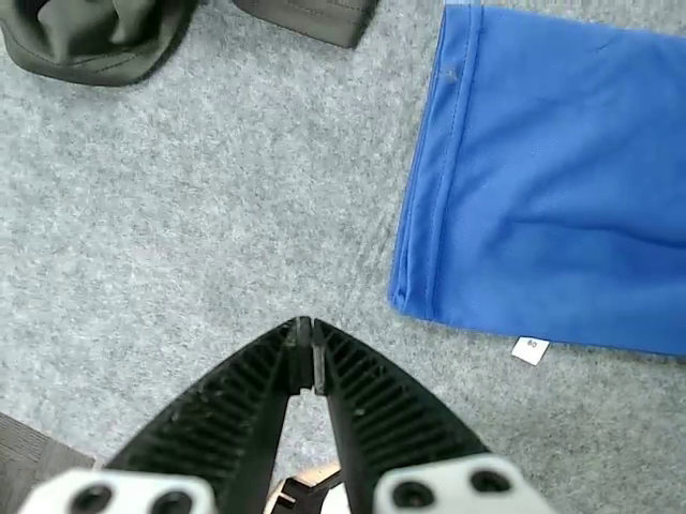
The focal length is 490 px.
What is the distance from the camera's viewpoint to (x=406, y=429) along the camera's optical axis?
89 millimetres

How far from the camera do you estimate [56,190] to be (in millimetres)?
280

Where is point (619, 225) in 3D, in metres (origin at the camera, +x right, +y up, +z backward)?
(0.139, 0.013, -0.235)

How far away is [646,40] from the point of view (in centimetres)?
23.2

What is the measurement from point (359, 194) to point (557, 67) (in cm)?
11.4

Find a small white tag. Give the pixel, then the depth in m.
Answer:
[528,348], 0.253 m

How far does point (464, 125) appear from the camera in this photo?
23.9 centimetres

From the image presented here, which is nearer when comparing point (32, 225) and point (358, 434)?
point (358, 434)

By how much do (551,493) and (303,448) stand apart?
133mm

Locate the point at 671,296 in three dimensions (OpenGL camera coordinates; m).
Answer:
(0.161, -0.021, -0.231)

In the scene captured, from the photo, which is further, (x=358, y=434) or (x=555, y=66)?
(x=555, y=66)

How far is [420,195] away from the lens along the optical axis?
24.2 cm

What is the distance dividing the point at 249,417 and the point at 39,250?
24.7 centimetres

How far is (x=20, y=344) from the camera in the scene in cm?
29.2

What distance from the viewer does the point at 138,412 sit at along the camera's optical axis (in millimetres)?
288

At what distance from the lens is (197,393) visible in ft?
0.32

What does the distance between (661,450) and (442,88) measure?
0.21 m
